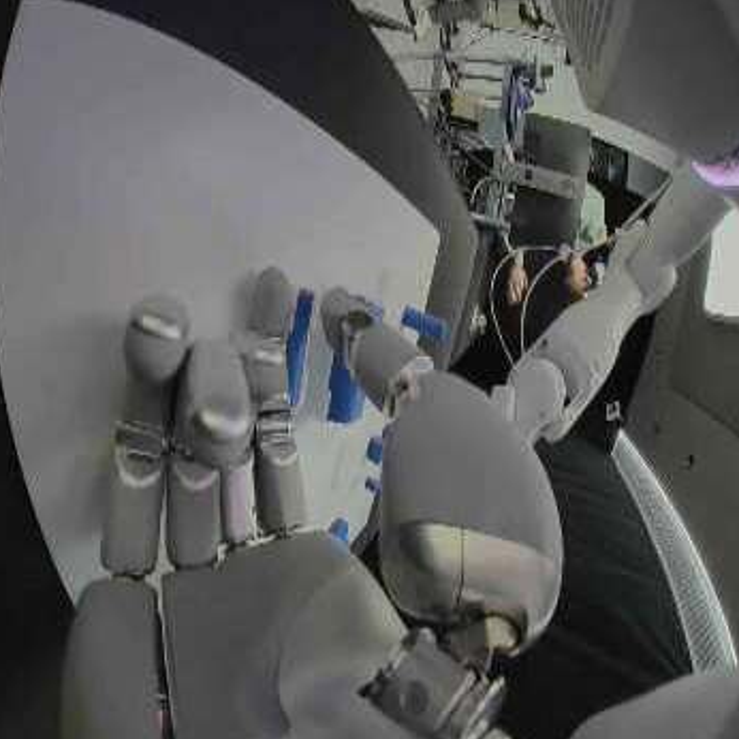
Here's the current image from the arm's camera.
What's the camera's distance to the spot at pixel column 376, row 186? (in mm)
about 183 mm
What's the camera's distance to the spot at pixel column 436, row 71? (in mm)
about 1017 mm
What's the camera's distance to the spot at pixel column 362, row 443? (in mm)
about 296 mm
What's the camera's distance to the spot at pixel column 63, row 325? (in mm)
about 50 mm
